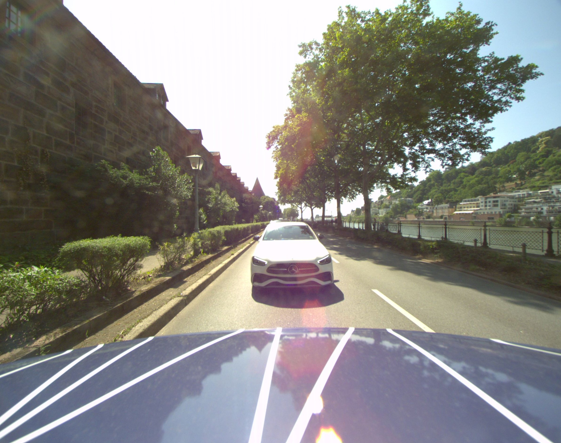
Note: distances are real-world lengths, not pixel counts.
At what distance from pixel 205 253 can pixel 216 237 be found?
2.66 ft

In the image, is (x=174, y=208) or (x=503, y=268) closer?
(x=503, y=268)

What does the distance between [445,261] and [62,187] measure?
13446 millimetres

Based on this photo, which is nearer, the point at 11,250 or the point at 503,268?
the point at 503,268

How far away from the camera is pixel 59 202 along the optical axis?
7408 millimetres

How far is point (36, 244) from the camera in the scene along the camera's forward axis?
6.78 metres

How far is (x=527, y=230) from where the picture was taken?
8.78 metres

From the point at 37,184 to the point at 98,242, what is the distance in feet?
9.18

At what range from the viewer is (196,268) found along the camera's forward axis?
5803 mm

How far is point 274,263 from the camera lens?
4.29 meters

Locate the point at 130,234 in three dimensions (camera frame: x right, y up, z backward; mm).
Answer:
(-6214, -534, -8792)

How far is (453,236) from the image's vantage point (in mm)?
12533

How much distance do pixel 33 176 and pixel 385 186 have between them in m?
34.1

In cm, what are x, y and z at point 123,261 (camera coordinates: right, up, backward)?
(-243, -61, -328)

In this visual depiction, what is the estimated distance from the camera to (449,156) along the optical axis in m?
18.2

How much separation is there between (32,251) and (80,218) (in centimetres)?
159

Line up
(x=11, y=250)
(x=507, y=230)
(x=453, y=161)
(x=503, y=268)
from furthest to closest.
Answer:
1. (x=453, y=161)
2. (x=507, y=230)
3. (x=11, y=250)
4. (x=503, y=268)

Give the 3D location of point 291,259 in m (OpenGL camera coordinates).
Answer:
(0.22, -0.78, -4.45)

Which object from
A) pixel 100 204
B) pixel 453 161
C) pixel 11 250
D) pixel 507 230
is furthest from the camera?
pixel 453 161

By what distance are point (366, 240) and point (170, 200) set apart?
41.1 feet

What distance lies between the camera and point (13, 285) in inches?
91.3

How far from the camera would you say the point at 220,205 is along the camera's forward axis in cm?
2005

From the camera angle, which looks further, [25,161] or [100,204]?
[100,204]
